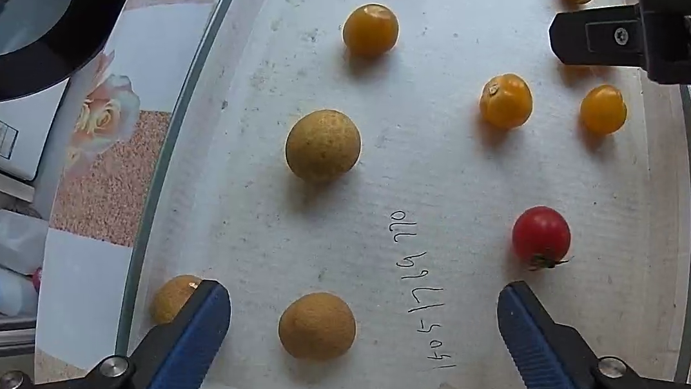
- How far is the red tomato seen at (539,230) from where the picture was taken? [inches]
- 5 in
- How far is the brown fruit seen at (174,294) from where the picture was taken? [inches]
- 5 in
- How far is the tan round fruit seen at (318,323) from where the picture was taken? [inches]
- 5 in
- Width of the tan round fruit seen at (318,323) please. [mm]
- 26 mm
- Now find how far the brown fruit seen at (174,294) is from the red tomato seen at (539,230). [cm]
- 13 cm
